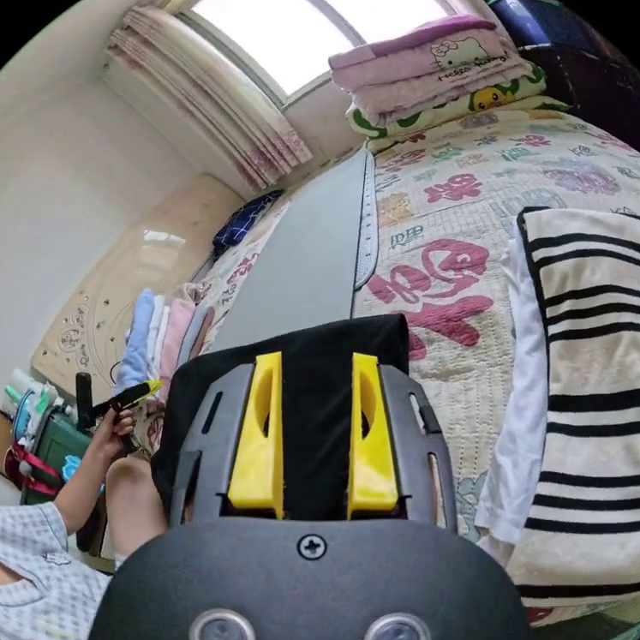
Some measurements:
Q1. So how much further back is the spot at pixel (141,440) than the spot at pixel (511,390), then?
A1. approximately 53 centimeters

Q2. Which object has the greater depth, the spot at pixel (122,209) or the spot at pixel (499,440)?
A2. the spot at pixel (122,209)

Q3. The spot at pixel (154,200) is it farther from camera than the spot at pixel (197,207)? Yes or no?
A3. no

